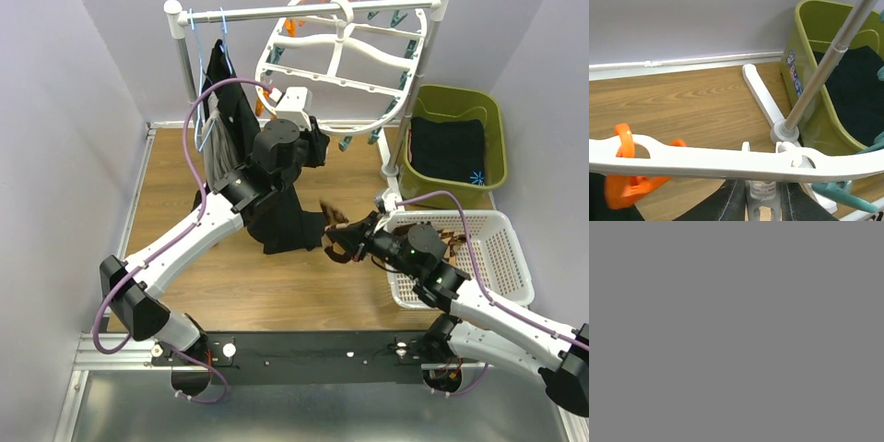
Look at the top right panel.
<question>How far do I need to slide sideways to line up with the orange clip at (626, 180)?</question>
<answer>5.2 cm to the left</answer>
